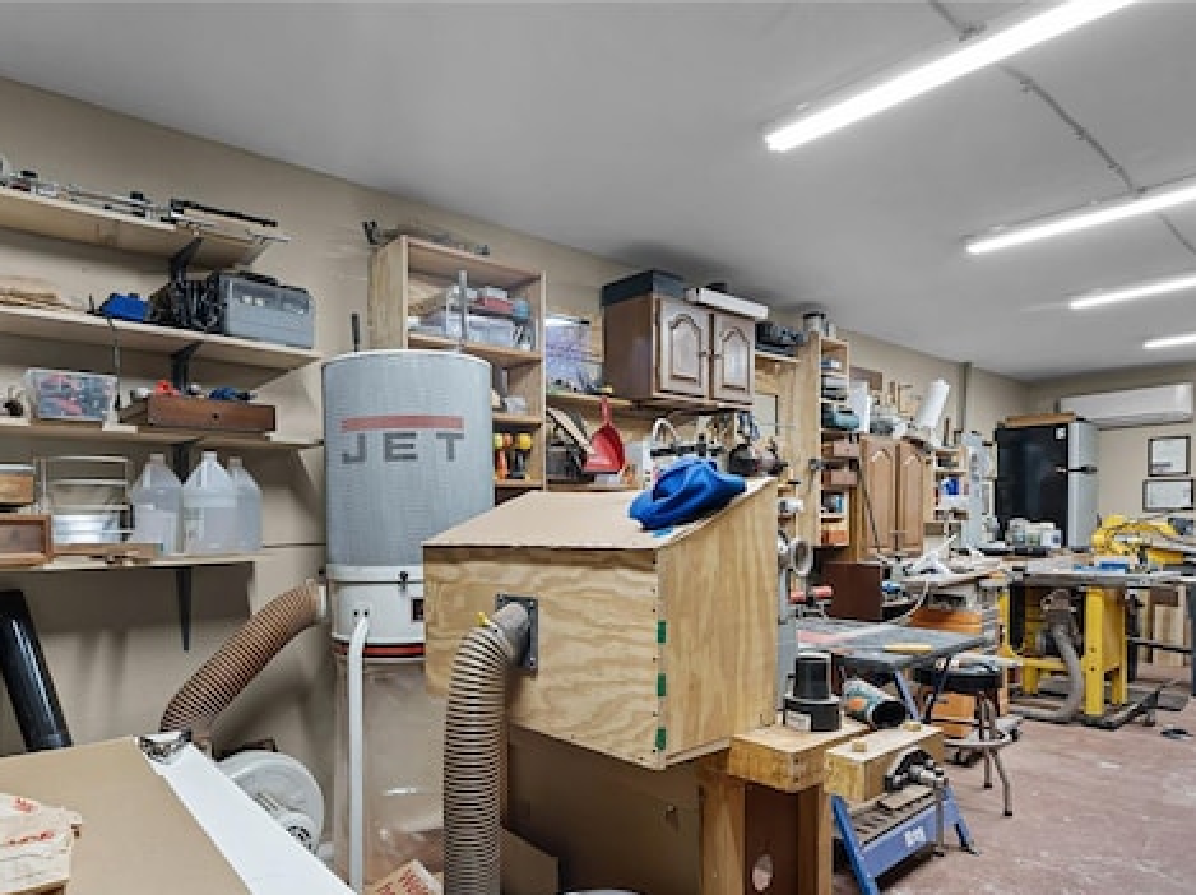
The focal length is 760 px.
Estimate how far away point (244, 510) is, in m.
2.725
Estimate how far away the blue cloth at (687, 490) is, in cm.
142.3
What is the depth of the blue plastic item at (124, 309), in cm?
239.5
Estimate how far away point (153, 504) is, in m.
2.553
